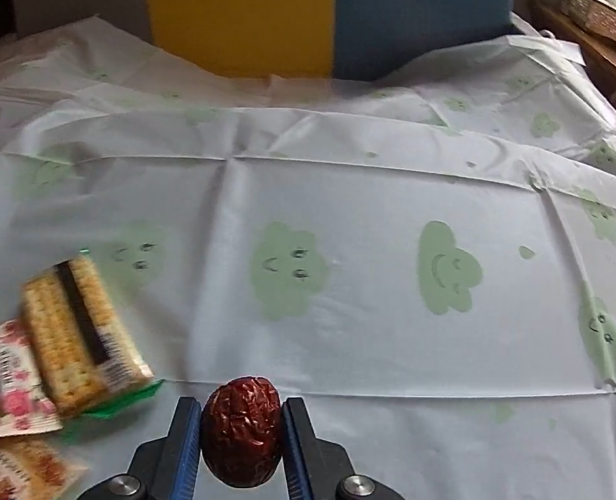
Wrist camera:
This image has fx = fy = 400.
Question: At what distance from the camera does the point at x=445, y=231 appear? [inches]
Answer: 10.2

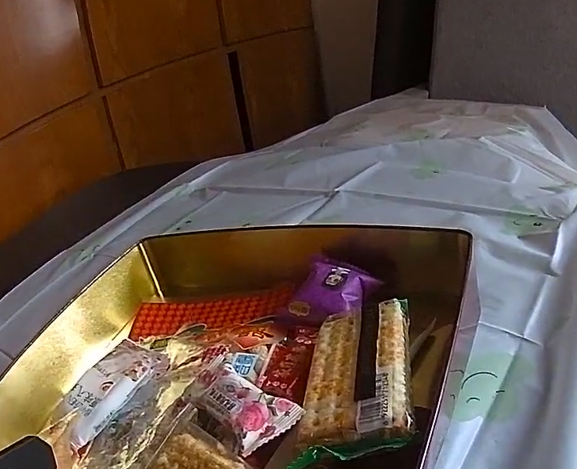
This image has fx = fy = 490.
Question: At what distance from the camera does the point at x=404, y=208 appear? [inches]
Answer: 18.2

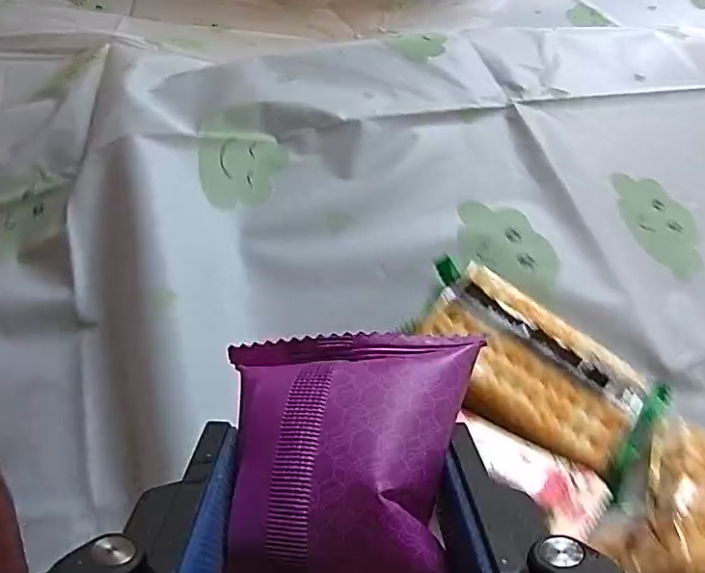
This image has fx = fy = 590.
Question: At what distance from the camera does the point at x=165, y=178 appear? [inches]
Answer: 10.1

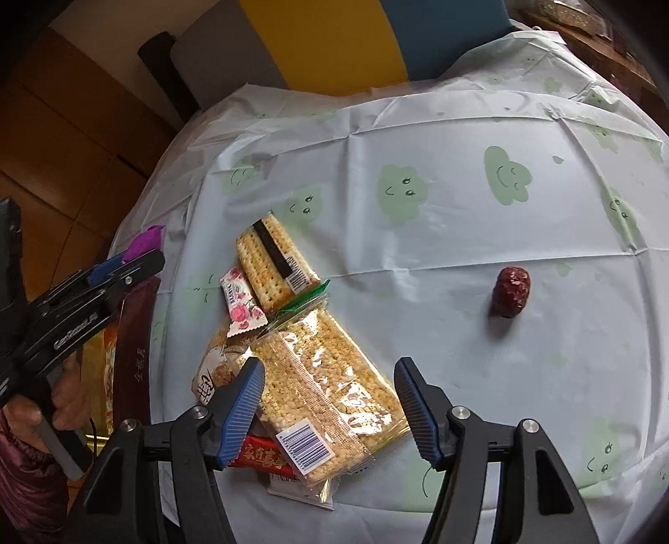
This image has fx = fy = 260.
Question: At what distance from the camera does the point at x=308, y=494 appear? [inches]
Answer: 5.3

